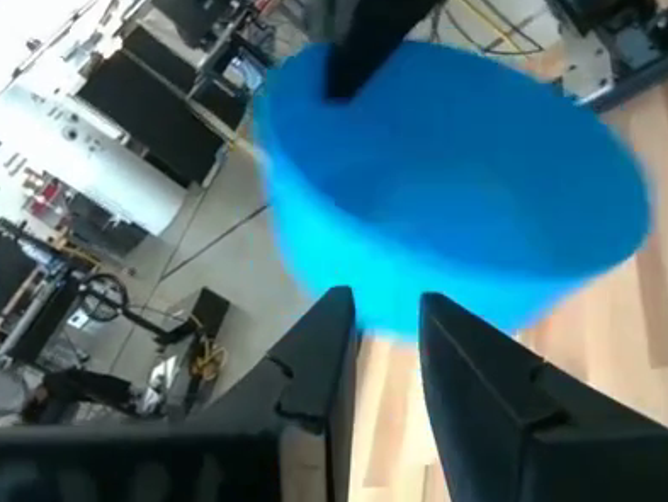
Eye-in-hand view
Query: Quick one: lateral offset from the jaws to the blue mini bowl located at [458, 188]? Report lengths in cm. Round it.
Result: right by 4
Query: Moving forward 30 cm along where it's aimed, does the hand stay short of the blue mini bowl? (yes/no)
Result: No
